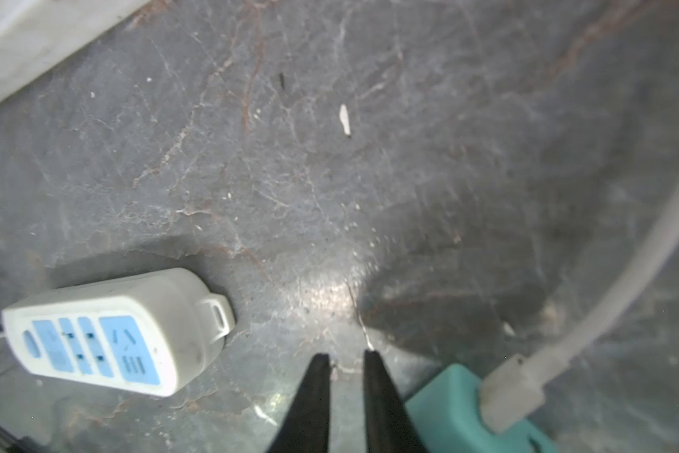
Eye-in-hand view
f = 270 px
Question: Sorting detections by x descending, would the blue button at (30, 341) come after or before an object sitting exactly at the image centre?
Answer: after

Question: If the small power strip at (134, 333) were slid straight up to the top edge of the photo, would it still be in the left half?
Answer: yes

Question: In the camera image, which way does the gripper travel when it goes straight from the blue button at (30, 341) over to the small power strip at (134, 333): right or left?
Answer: right

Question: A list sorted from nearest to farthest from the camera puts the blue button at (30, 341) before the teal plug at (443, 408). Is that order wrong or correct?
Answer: wrong

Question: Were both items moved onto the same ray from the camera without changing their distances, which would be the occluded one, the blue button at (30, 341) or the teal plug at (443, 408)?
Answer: the blue button

